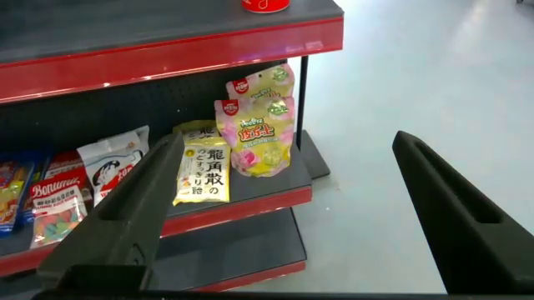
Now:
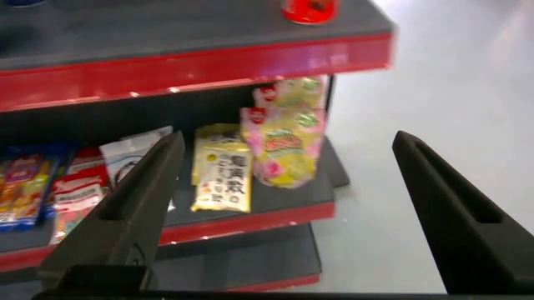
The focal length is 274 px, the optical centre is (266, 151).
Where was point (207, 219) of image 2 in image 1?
[188, 212]
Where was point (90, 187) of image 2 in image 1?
[68, 190]
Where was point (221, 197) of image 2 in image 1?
[201, 190]
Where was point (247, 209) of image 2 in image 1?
[226, 199]
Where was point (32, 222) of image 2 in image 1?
[10, 229]
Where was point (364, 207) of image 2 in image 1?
[345, 195]
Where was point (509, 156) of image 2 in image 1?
[476, 137]
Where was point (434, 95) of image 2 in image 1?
[405, 84]
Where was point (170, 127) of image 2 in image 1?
[147, 127]
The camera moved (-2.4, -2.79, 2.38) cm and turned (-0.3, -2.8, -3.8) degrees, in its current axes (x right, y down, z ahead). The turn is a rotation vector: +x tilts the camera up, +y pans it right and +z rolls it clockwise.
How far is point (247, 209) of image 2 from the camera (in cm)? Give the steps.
In image 1: (226, 199)
Lens distortion: small
Without the rotation = (226, 199) rotated by (0.3, 2.8, 3.8) degrees = (237, 195)
Disparity in y = 195 - 209 = -14 px
Pixels from centre = 195 - 151 = 44 px
Depth = (focal length * move down - pixels from centre * move ahead) / disparity = (274 * (-2.79) - 44 * 2.38) / (-14) = (-764.46 - 104.72) / (-14) = -869.18 / (-14) = 62.1 cm
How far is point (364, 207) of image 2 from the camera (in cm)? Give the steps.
In image 1: (345, 195)
Lens distortion: small
Without the rotation = (345, 195) rotated by (0.3, 2.8, 3.8) degrees = (357, 200)
Disparity in x = 357 - 364 = -7 px, too small to triangulate
Estimated depth: about 115.4 cm
